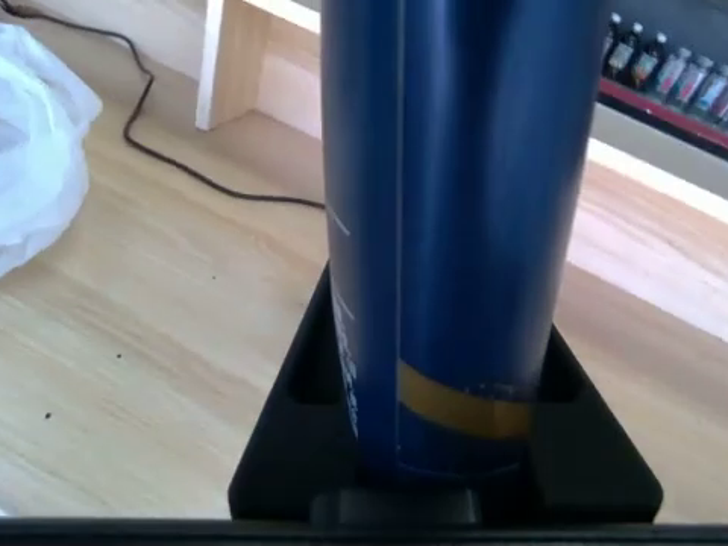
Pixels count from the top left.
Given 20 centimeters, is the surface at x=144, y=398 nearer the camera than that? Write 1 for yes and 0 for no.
0
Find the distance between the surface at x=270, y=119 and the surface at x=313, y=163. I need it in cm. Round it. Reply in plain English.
The distance is about 10 centimeters.
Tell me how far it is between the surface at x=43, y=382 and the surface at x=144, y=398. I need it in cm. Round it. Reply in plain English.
5 centimeters or so.
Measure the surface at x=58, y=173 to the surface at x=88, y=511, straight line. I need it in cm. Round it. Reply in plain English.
About 22 centimeters.
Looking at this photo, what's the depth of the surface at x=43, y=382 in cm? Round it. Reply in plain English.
It's 28 centimeters away.
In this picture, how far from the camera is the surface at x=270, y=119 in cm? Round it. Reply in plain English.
Around 59 centimeters.
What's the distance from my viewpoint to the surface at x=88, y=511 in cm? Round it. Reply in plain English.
About 24 centimeters.
